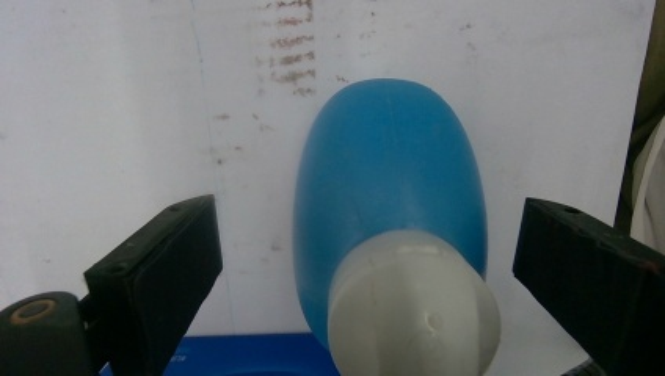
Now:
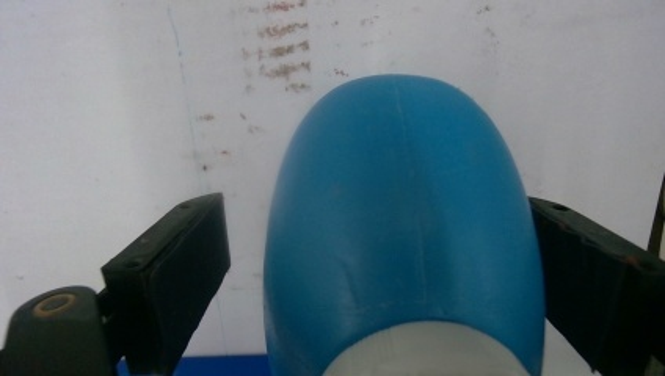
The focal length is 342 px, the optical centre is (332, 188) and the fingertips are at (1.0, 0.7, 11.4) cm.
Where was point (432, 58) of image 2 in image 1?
[421, 68]
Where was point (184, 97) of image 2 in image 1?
[203, 99]
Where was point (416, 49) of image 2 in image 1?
[407, 60]
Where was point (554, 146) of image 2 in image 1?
[528, 145]
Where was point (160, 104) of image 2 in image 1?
[182, 104]
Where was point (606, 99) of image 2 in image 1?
[572, 105]
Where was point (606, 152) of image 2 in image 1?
[573, 151]
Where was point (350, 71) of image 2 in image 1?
[350, 78]
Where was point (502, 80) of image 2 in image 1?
[482, 88]
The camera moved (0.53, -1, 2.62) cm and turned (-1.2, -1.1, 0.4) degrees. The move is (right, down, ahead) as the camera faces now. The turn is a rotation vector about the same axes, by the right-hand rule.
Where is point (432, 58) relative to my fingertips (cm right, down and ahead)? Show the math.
Same point in image 1: (421, 68)
Lens distortion: small
Without the rotation = (421, 68) rotated by (1.2, 1.1, -0.4) degrees = (428, 59)
Parallax in x = 428 - 432 = -4 px, too small to triangulate
Depth ≈ 19.3 cm
Right of the camera = (x - centre x) * depth / focal length = (432 - 332) * 19.3 / 342 = 5.6 cm
Down from the camera = (y - centre y) * depth / focal length = (58 - 188) * 19.3 / 342 = -7.3 cm
Offset = (right, down, depth) - fingertips = (5.6, -7.3, 19.3) - (1.0, 0.7, 11.4) = (4.6, -8.0, 7.9) cm
Between the fingers? no
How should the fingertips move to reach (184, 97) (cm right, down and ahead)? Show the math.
Same point in image 1: (203, 99)
Lens distortion: small
Without the rotation = (203, 99) rotated by (1.2, 1.1, -0.4) degrees = (209, 93)
Parallax in x = 209 - 184 = 25 px
Pixels from centre = 209 - 332 = -123 px
Depth = (focal length * move right - pixels from centre * move ahead) / parallax = (342 * 0.53 - (-123) * 2.62) / 25 = (181.26 - (-322.26)) / 25 = 503.52 / 25 = 20.1 cm
Right of the camera = (x - centre x) * depth / focal length = (184 - 332) * 20.1 / 342 = -8.7 cm
Down from the camera = (y - centre y) * depth / focal length = (97 - 188) * 20.1 / 342 = -5.3 cm
Offset = (right, down, depth) - fingertips = (-8.7, -5.3, 20.1) - (1.0, 0.7, 11.4) = (-9.7, -6.0, 8.7) cm
Between the fingers? no
